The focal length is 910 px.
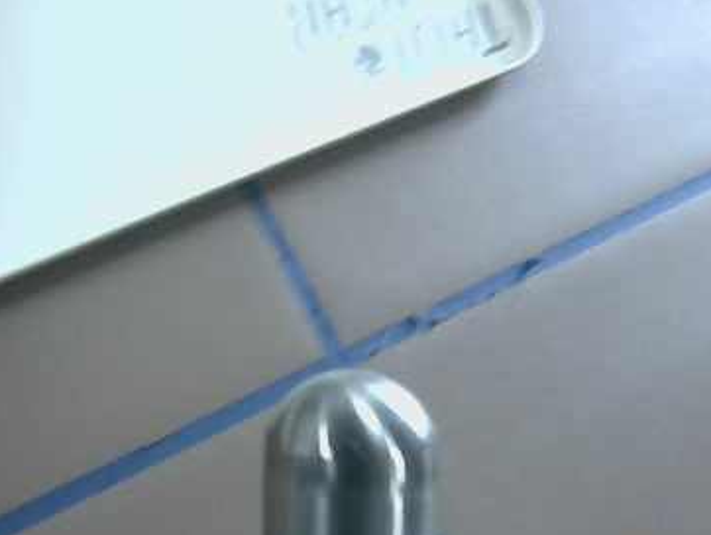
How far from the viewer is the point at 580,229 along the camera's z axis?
471 mm

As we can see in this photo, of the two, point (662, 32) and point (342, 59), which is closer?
point (342, 59)

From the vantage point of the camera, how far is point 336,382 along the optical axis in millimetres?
110

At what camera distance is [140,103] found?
0.396m

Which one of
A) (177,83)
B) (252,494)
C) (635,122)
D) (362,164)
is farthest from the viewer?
(635,122)

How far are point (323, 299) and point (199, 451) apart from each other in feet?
0.289

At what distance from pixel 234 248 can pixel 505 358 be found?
0.137 meters

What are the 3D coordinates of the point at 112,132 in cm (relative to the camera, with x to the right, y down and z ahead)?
(-10.3, -5.7, 38.7)

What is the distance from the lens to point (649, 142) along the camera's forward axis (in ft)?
1.661

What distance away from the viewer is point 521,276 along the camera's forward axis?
1.472ft

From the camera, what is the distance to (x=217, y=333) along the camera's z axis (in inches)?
14.97

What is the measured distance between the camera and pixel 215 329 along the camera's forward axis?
38.0cm

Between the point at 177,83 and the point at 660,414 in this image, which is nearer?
the point at 177,83

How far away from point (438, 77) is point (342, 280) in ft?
0.392

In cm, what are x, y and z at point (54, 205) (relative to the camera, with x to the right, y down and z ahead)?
(-12.3, -2.5, 36.7)

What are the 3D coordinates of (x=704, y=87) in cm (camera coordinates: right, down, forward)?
(19.2, -9.8, 53.4)

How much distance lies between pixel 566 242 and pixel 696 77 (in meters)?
0.142

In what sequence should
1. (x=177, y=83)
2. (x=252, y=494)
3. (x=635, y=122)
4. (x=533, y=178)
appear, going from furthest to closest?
(x=635, y=122) > (x=533, y=178) > (x=177, y=83) > (x=252, y=494)

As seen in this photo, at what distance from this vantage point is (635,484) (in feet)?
1.437

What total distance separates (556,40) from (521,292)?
0.144m

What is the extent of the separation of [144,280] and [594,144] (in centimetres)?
24.9

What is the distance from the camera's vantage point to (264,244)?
1.316ft

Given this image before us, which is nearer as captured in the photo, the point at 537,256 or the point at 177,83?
the point at 177,83
